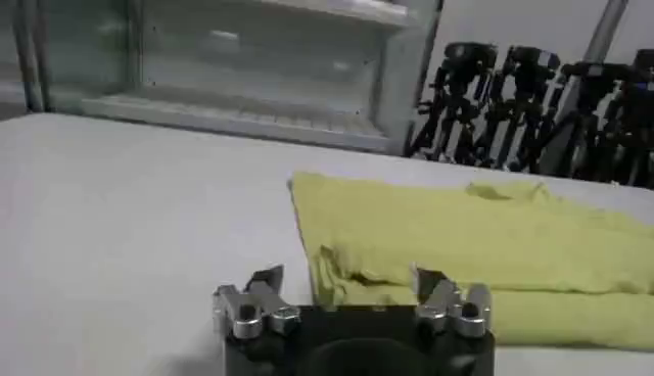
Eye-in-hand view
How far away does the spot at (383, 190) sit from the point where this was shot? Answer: 17.4 in
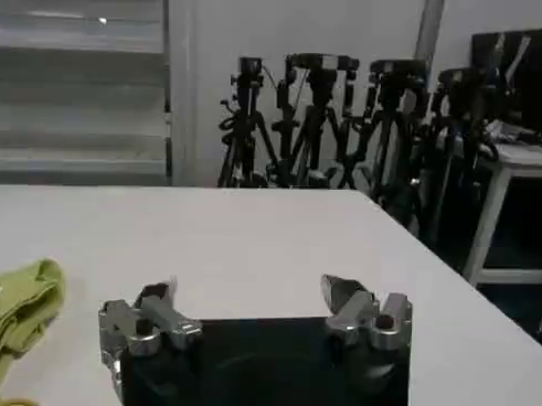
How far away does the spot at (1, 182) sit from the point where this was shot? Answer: 54.7 in
